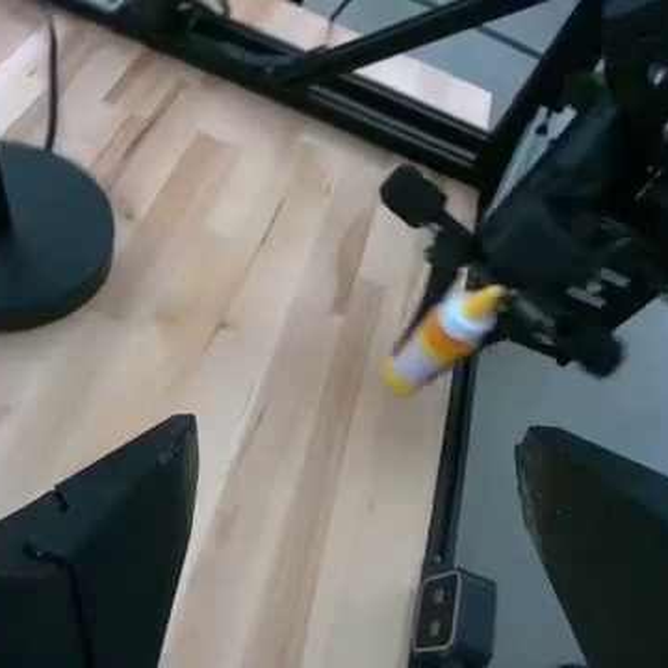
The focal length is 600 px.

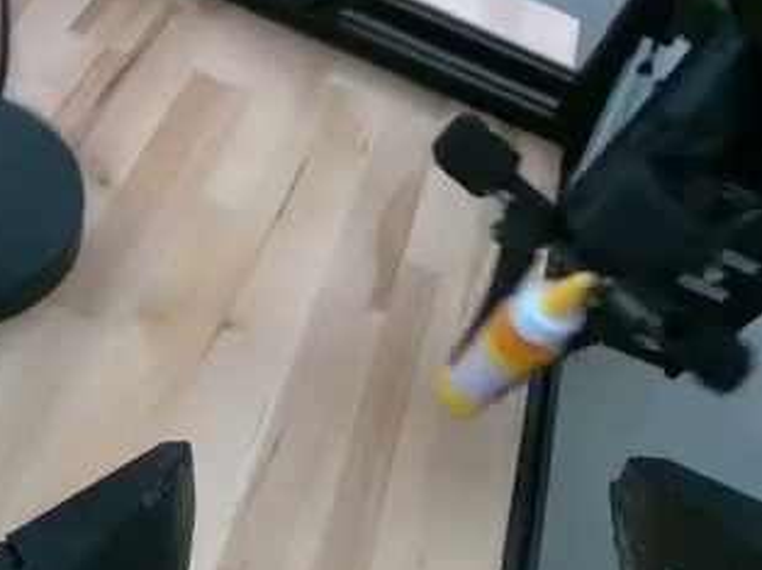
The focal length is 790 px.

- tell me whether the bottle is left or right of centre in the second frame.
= right
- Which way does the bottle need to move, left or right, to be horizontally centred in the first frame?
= left
